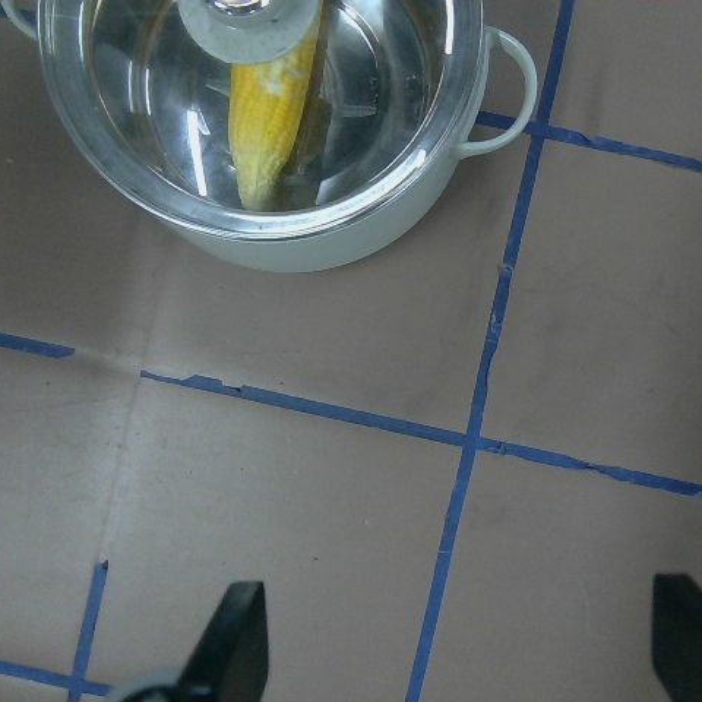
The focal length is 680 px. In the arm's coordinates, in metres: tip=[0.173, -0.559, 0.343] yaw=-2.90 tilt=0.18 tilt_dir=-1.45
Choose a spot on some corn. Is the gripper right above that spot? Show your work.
Corn: at (266, 91)
Where the gripper would land: (414, 458)
Offset right in the image ≈ -0.087 m
Offset up in the image ≈ 0.229 m
Image right, in the arm's axes = (cos(yaw), sin(yaw)) = (cos(-2.90), sin(-2.90)) = (-0.971, -0.239)
Image up, in the arm's axes = (-sin(yaw), cos(yaw)) = (0.239, -0.971)
Move = offset right * image right + offset up * image up = -0.087 * (-0.971, -0.239) + 0.229 * (0.239, -0.971) = (0.139, -0.202) m
New position = tip + move = (0.173, -0.559) + (0.139, -0.202) = (0.312, -0.761) m
Distance to move = sqrt(0.139^2 + (-0.202)^2) = 0.245 m
Lined up (within 0.02 m)? 0.245 >= 0.02, so no
